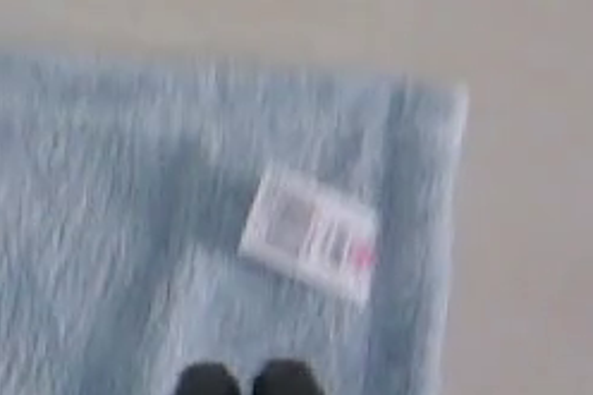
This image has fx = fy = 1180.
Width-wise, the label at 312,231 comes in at 42 millimetres.
